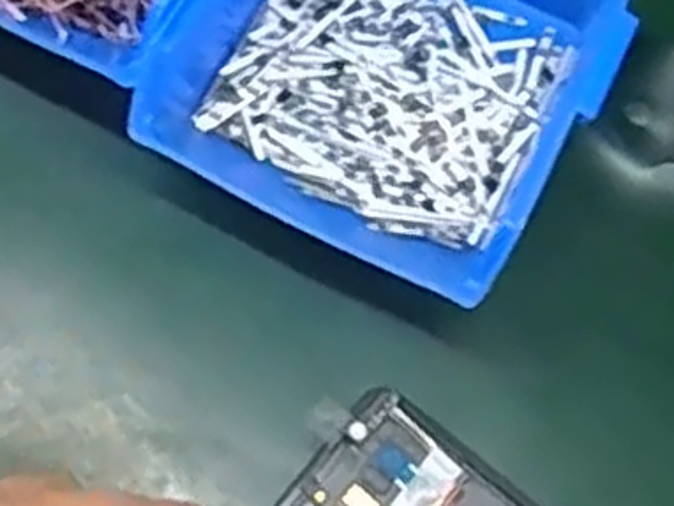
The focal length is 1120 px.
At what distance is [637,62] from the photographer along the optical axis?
0.404 meters

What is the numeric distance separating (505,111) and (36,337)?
17.6 centimetres

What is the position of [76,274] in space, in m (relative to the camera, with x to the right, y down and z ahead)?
(-0.086, 0.007, 0.373)

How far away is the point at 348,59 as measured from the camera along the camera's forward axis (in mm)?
390

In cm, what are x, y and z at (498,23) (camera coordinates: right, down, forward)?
(5.9, -8.4, 40.5)

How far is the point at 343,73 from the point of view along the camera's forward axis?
388mm

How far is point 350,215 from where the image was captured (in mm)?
365

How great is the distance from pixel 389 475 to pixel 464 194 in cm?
10.3

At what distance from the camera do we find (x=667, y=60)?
0.402m

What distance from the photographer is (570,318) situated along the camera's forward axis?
380 mm

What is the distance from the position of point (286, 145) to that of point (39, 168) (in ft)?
0.278

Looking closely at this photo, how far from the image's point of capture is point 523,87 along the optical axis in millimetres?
393

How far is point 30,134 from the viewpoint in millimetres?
385

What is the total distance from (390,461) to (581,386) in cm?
8.1

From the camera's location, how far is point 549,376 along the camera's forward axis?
375 millimetres

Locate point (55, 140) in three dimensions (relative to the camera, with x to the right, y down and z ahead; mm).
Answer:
(-97, -39, 385)

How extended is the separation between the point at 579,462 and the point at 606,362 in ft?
0.113

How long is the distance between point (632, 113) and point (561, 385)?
0.100 meters
